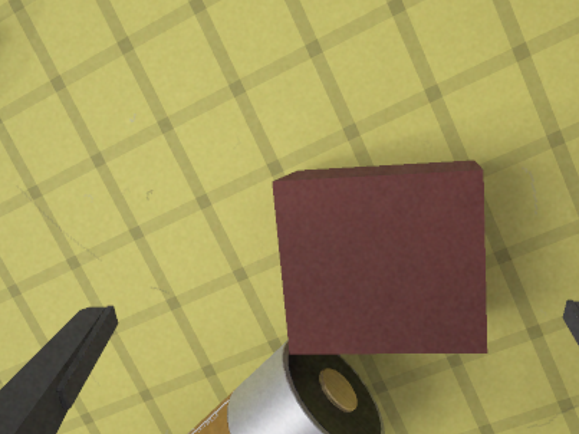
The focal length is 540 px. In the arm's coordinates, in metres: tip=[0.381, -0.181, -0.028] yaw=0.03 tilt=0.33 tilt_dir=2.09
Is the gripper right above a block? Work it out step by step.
Block: at (384, 259)
Going straight down, the gripper lands at: (358, 275)
Offset right in the picture ≈ 0.006 m
Offset up in the picture ≈ 0.004 m
Picture right, in the arm's axes = (cos(yaw), sin(yaw)) = (cos(0.03), sin(0.03)) = (1.000, 0.030)
Picture up, in the arm's axes = (-sin(yaw), cos(yaw)) = (-0.030, 1.000)
Move = offset right × picture right + offset up × picture up = 0.006 × (1.000, 0.030) + 0.004 × (-0.030, 1.000) = (0.006, 0.004) m
New position = tip + move = (0.381, -0.181) + (0.006, 0.004) = (0.387, -0.177) m
Length of the move = √(0.006² + 0.004²) = 0.007 m
Lined up (within 0.02 m)? 0.007 < 0.02, so yes
